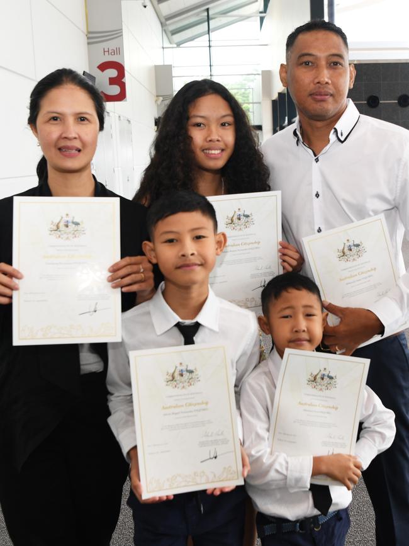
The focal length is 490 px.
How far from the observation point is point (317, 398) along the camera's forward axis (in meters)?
1.29

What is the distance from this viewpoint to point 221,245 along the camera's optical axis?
1452 mm

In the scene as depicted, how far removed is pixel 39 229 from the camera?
1.30 meters

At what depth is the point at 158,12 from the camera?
40.3 feet

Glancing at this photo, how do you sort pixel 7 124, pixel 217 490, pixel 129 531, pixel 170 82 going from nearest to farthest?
pixel 217 490 → pixel 129 531 → pixel 7 124 → pixel 170 82

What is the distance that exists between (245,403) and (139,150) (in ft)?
28.6

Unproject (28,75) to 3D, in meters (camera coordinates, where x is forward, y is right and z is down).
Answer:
(3.39, -1.22, -1.36)

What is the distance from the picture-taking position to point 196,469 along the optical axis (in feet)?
3.90

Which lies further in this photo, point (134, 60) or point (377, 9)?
point (134, 60)

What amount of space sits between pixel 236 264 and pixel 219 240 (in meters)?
0.14

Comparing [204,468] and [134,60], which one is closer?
[204,468]

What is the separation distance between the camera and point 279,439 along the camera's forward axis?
1.29 m

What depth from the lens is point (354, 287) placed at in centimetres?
151

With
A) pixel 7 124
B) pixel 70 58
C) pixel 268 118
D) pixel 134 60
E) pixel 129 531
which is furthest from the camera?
pixel 268 118

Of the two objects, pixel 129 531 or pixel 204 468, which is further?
pixel 129 531

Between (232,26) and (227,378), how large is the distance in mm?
16429

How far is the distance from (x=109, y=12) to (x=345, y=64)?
441 centimetres

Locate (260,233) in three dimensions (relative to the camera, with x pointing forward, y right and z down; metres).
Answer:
(1.57, 0.18, -0.13)

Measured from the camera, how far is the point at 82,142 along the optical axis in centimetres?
140

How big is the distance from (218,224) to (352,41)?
668 cm

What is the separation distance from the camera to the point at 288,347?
1396 millimetres

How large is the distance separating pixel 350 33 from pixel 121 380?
497 cm

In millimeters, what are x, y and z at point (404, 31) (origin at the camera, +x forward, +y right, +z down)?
(5078, 2062, -2494)
